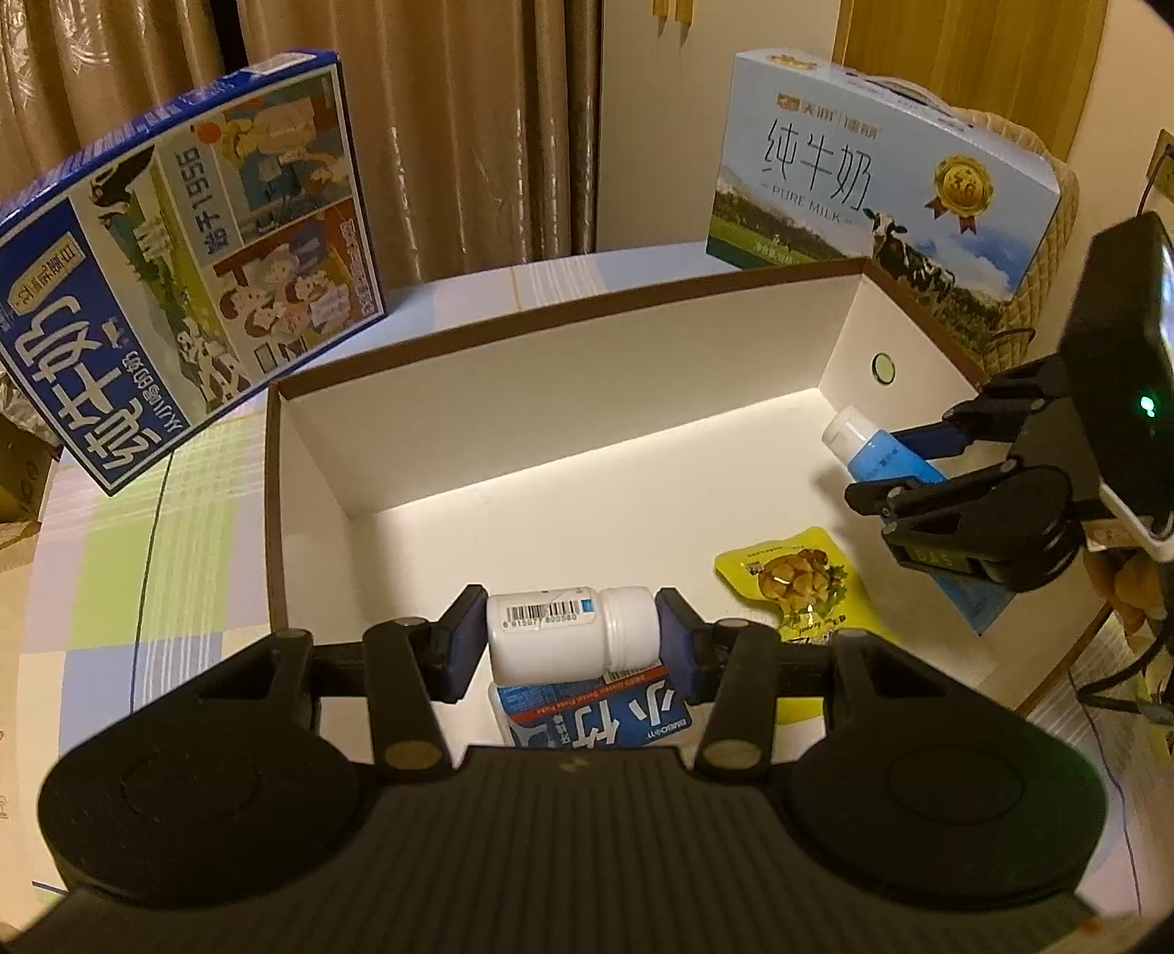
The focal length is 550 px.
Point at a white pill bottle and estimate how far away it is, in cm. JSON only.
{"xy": [573, 635], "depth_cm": 13.0}
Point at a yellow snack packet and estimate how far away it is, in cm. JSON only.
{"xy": [797, 580], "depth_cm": 26.6}
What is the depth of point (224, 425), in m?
0.35
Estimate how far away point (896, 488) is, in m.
0.23
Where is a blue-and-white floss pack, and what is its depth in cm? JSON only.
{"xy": [595, 716], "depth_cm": 21.6}
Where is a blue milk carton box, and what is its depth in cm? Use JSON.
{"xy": [184, 257], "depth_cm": 26.2}
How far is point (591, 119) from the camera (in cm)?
108.9
